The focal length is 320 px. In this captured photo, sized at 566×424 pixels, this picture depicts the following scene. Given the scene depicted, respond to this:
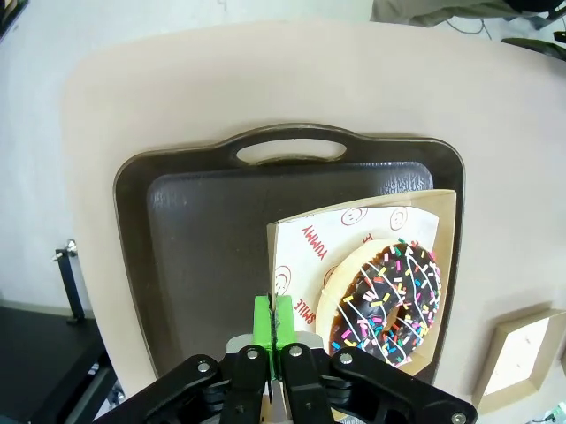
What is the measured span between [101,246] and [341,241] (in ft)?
0.763

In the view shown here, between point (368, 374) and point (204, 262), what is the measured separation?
20.7 centimetres

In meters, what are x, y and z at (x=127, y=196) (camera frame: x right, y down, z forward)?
(-0.127, -0.016, 0.241)

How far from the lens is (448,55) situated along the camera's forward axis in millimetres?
241

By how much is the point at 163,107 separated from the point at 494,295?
38.8cm

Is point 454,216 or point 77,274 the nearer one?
point 454,216

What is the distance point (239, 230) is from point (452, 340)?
26.5cm

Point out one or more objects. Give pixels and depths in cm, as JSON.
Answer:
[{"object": "square brown cardboard box", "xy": [354, 230], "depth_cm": 16.4}]

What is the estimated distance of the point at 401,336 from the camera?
7.21 inches

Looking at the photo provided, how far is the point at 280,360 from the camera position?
10.0 centimetres

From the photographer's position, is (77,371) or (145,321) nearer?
(145,321)

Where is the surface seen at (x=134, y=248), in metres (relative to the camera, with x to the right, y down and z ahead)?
(-0.126, 0.028, 0.253)

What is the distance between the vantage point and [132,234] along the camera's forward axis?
0.816ft

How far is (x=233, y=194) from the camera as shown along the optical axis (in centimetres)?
26.2

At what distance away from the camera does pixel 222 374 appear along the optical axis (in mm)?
96

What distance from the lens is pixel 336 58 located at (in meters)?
0.242

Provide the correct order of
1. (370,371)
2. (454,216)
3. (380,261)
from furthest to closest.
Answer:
(454,216) → (380,261) → (370,371)

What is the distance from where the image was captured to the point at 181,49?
0.779ft
